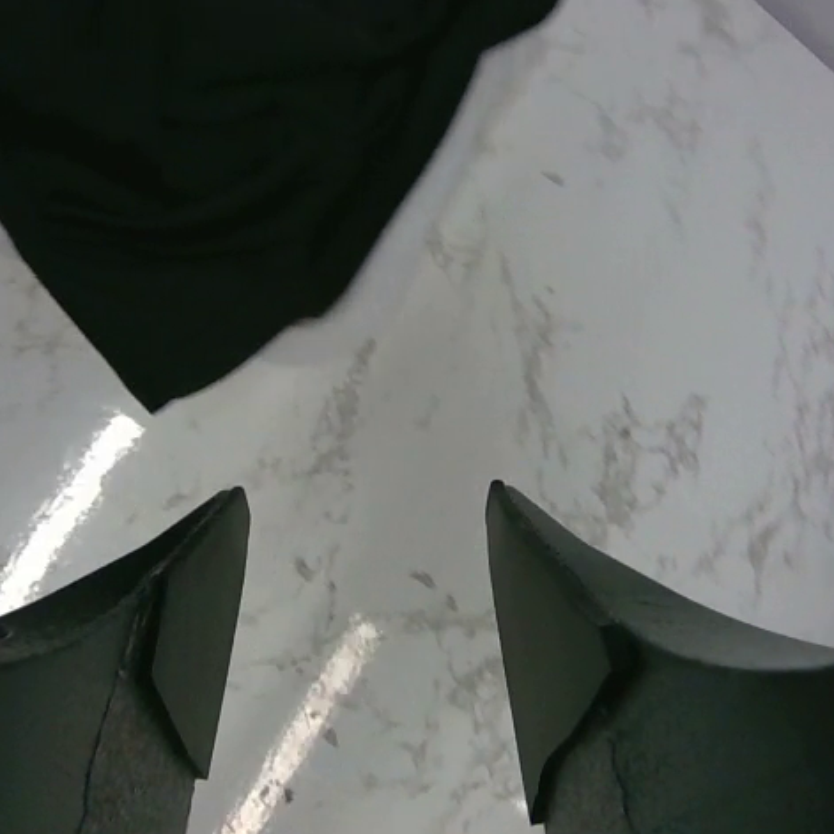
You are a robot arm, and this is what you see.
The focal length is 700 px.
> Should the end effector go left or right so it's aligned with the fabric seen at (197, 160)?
The side of the gripper that the fabric seen at (197, 160) is on is the left.
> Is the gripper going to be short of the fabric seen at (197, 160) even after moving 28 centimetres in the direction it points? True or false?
False.
